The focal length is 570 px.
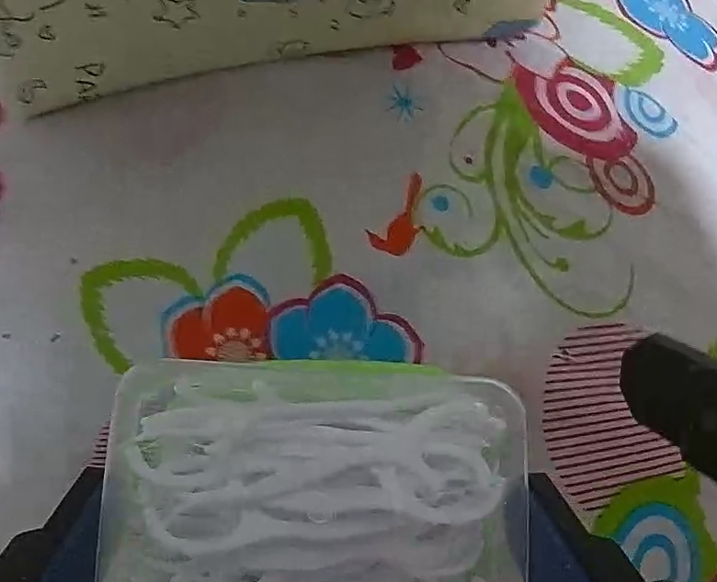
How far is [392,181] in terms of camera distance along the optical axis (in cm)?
18.0

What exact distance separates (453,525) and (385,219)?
98 mm

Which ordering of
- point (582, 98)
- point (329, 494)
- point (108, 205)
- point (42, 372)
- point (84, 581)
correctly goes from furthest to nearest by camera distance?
point (582, 98) → point (108, 205) → point (42, 372) → point (329, 494) → point (84, 581)

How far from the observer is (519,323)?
16.5cm

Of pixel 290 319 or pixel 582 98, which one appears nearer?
pixel 290 319

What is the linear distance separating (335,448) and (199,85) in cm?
14.1

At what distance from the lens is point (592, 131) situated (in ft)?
0.668

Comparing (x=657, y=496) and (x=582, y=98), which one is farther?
(x=582, y=98)

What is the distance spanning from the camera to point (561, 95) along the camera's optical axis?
0.209 metres

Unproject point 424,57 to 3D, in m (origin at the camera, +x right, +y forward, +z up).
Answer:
(0.027, 0.207, 0.092)

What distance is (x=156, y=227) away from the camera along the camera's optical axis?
0.163m

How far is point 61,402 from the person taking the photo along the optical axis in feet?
0.453

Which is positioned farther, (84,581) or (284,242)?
(284,242)

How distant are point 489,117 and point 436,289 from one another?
0.075m

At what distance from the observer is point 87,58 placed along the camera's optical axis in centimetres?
15.9

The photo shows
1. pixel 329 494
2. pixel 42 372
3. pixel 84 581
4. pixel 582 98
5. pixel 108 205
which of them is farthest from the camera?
pixel 582 98

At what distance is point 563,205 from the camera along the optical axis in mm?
186

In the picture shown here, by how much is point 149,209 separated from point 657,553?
190mm

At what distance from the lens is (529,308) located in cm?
16.7

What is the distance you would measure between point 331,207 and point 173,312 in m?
0.058

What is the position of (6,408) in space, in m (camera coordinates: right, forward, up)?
(-0.099, 0.135, -0.033)

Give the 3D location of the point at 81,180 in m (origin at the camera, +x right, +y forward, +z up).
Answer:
(-0.090, 0.167, 0.038)

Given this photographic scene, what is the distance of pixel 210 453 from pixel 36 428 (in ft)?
0.211
